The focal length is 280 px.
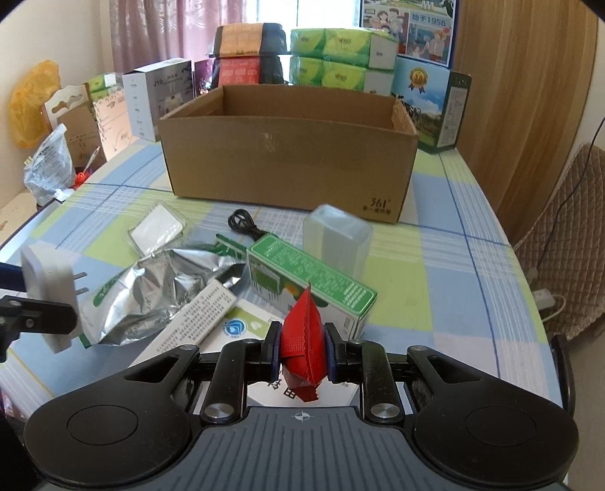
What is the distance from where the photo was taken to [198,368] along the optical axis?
84 millimetres

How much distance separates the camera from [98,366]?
0.664ft

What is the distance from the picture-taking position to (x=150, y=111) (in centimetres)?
50.9

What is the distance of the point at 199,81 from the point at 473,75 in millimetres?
725

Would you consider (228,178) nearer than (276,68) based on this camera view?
Yes

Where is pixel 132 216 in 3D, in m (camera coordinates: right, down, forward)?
(-0.258, -0.067, 0.369)

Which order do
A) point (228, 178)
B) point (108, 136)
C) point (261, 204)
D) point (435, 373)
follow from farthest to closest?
point (108, 136) → point (261, 204) → point (228, 178) → point (435, 373)

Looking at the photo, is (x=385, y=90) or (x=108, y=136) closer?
(x=385, y=90)

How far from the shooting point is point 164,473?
3.6 cm

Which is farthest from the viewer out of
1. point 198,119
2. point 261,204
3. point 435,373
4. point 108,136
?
point 108,136

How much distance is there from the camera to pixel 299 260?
237mm

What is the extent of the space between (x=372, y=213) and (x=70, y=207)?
0.53 m

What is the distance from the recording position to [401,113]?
14.56 inches

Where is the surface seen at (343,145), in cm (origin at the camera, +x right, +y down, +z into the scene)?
(4.7, -13.3, 30.3)

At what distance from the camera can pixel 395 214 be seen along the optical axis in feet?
1.18

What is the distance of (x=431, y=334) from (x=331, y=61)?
0.57m

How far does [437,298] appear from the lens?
0.28 meters

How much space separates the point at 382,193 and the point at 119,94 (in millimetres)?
1370

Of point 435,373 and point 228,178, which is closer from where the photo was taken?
point 435,373

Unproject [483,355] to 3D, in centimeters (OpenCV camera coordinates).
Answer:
(18.2, 9.4, 22.9)

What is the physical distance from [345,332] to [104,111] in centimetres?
135.3

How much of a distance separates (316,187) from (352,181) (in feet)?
0.15

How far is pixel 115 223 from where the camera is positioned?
14.08 inches
